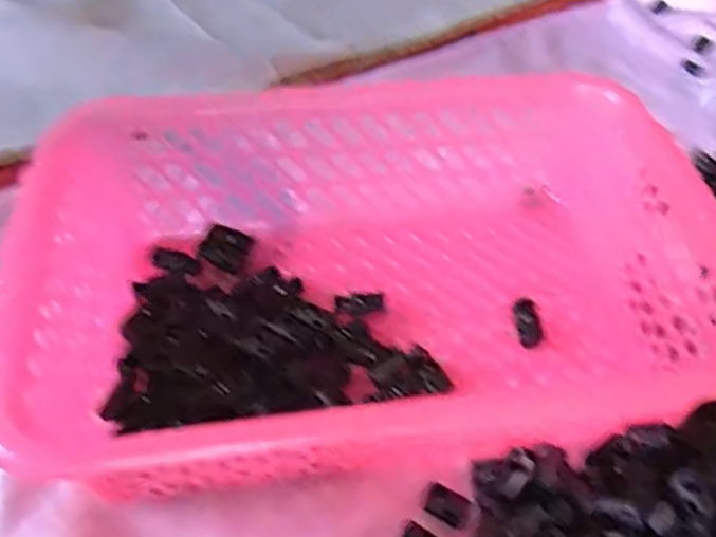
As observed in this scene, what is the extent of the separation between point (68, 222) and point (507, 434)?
219mm

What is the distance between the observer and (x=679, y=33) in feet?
2.090

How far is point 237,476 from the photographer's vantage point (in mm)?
324

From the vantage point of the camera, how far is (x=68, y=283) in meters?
0.360

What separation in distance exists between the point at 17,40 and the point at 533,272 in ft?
1.297

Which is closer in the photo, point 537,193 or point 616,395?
point 616,395

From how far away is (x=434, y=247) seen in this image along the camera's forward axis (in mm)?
441

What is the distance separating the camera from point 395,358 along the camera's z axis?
368 mm

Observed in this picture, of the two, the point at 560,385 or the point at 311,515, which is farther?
the point at 560,385

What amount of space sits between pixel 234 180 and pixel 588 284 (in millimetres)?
199

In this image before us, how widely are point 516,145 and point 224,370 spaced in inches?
8.17

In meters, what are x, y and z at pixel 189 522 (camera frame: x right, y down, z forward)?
(-0.068, 0.104, 0.330)

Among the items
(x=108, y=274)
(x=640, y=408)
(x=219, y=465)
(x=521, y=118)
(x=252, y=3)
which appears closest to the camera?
(x=219, y=465)

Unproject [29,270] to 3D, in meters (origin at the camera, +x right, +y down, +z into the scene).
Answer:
(-0.134, 0.001, 0.335)

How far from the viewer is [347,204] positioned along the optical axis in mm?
453

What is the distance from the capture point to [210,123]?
0.419 metres

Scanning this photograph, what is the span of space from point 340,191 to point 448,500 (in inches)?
7.48

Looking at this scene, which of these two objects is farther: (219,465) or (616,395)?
(616,395)

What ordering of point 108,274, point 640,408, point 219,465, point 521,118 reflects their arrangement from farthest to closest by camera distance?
point 521,118, point 108,274, point 640,408, point 219,465

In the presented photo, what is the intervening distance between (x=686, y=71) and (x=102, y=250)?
0.448 metres

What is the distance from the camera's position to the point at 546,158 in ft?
1.475

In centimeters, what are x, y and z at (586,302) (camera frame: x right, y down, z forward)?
(11.9, 1.8, 41.1)

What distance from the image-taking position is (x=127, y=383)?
36.5 centimetres
